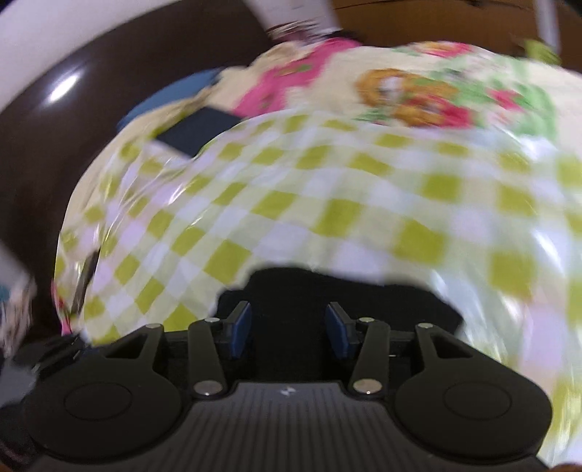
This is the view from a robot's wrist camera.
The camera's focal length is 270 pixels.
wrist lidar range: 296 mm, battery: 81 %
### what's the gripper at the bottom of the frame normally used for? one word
Grasping

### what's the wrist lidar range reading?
The wrist lidar range reads 296 mm.

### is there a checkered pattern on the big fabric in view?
Yes, there is

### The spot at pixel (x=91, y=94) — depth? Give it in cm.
64.9cm.

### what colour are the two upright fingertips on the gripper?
Blue

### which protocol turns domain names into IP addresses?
DNS

